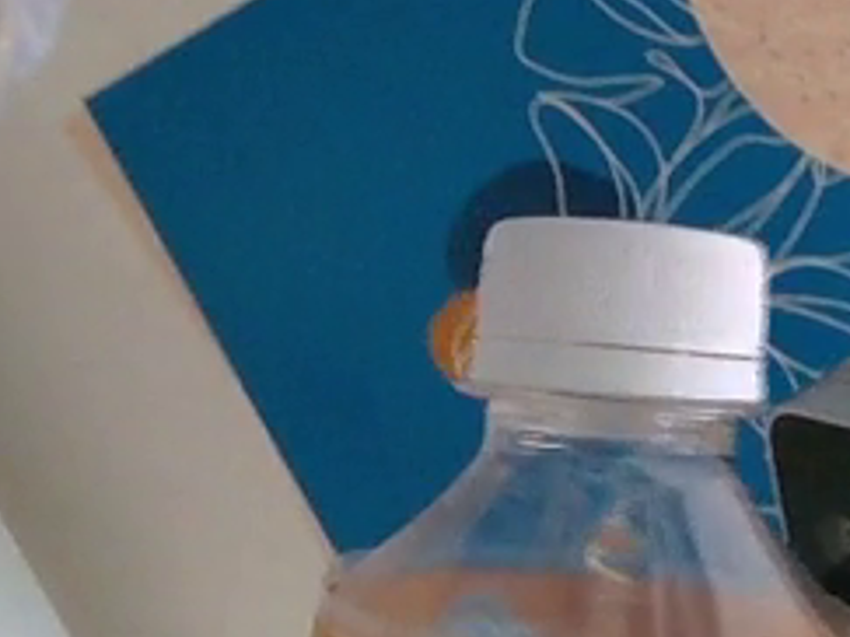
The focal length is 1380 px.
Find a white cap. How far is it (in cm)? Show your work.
Location: (589, 306)
Edges: (478, 301), (764, 317)
Apparent span = √((764 - 478)² + (317 - 301)²) = 286 px
Actual span ≈ 3.0 cm
Depth = focal length · actual span / apparent span = 1380 · 3.0 / 286 = 14.5 cm
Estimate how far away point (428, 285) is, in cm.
75.9
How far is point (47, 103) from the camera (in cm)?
76.6
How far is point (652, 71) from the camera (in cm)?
74.1
